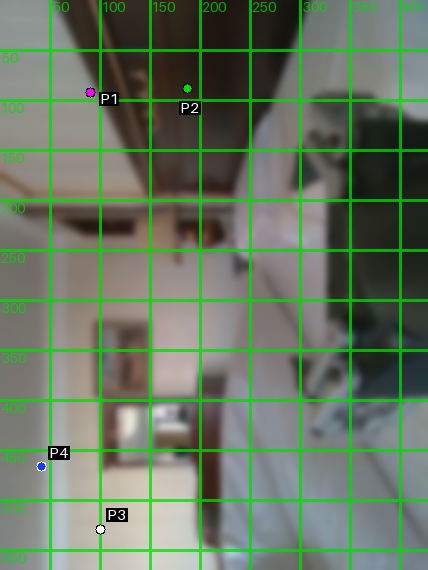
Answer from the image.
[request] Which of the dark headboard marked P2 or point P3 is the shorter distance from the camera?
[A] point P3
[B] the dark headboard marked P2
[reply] B
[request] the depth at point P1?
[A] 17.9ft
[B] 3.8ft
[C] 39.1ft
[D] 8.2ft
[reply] B
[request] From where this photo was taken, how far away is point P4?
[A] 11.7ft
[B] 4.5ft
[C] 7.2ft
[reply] A
